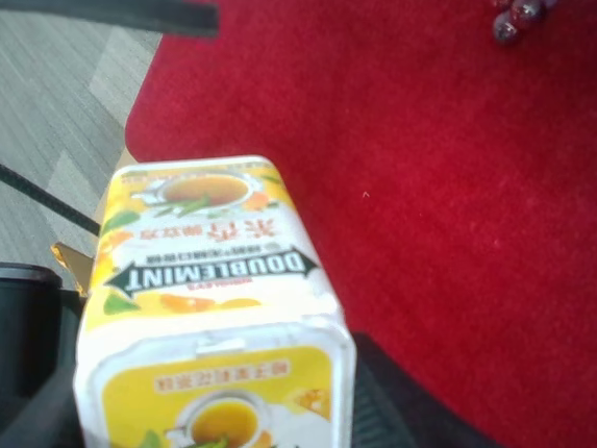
Prompt: I'd like to know the distance between the point at (476,300) and the point at (156,96). Answer in metres.
Response: 0.413

Prompt: Report the depth value at the point at (386,305). Answer in metres.
Response: 0.410

Prompt: Can you tell how far the point at (387,205) is from the camera? Answer in metres.
Response: 0.420

